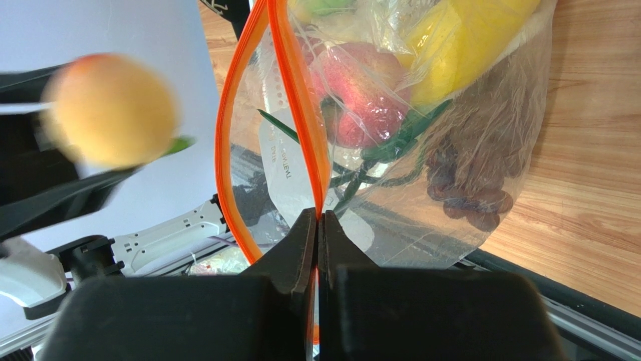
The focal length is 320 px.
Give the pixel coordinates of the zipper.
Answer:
(226, 128)

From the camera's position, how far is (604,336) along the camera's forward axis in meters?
0.296

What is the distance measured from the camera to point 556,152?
0.274 meters

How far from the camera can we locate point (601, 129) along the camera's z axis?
24.5 centimetres

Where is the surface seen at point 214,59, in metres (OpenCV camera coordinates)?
(-0.254, -0.297, 0.801)

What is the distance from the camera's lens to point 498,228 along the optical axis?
1.118 feet

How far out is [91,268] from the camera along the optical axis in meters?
0.527

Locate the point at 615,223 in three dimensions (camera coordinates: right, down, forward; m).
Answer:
(0.241, 0.036, 0.258)

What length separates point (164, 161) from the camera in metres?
0.879

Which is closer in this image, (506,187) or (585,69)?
(585,69)

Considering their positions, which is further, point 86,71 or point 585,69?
point 585,69

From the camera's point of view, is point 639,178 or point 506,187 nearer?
point 639,178

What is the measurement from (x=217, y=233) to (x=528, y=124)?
1.820ft

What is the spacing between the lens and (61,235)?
796 millimetres

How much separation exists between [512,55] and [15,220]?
38.2cm

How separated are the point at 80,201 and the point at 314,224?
0.725ft

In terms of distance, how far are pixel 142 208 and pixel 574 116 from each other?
3.085 ft

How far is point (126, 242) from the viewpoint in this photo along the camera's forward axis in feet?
1.868
